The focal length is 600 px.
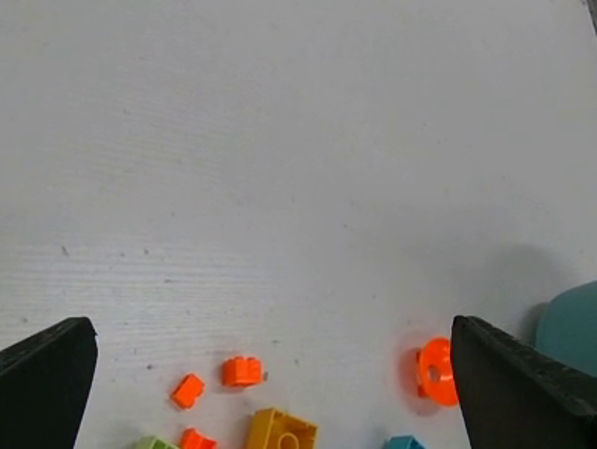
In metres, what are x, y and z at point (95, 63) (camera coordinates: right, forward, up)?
(-0.117, 0.349, 0.092)

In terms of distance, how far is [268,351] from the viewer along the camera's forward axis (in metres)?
0.352

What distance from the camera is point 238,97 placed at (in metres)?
0.403

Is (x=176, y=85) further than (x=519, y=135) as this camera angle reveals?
No

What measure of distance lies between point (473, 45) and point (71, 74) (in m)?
0.411

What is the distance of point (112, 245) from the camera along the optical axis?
1.043 ft

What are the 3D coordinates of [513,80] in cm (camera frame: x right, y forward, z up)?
(22.1, 62.6, 14.7)

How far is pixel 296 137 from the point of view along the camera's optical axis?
0.422 meters

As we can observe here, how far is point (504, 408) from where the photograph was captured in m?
0.111

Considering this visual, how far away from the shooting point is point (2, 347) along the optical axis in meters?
0.270

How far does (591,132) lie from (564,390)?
0.685 metres

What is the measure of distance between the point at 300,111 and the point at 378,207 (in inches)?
3.56

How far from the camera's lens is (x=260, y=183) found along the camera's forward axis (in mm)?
390

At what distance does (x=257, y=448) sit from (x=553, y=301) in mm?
312

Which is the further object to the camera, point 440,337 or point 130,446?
point 440,337

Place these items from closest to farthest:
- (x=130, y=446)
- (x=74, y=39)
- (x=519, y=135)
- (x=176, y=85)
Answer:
1. (x=130, y=446)
2. (x=74, y=39)
3. (x=176, y=85)
4. (x=519, y=135)

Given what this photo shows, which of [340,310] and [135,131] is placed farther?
[340,310]

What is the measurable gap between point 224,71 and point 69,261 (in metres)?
0.171

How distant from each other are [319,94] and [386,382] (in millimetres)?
213

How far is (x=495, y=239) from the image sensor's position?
0.520 meters

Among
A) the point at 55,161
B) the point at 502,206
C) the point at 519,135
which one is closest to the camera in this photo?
the point at 55,161

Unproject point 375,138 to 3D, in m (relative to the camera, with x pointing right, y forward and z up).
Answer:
(0.060, 0.470, 0.066)

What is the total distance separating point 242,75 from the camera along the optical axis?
0.412m
